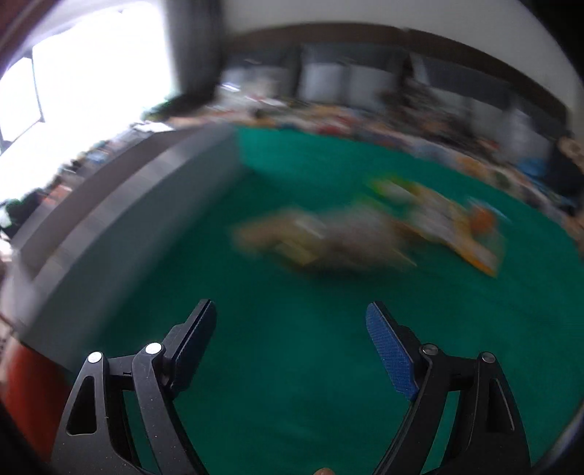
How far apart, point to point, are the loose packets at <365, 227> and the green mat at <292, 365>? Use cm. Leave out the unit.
14.1
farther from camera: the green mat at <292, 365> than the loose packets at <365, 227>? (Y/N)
N
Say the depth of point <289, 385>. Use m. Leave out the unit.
0.159
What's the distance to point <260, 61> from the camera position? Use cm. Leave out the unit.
110.0
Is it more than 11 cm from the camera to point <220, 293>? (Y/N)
Y
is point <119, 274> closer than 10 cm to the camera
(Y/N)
N
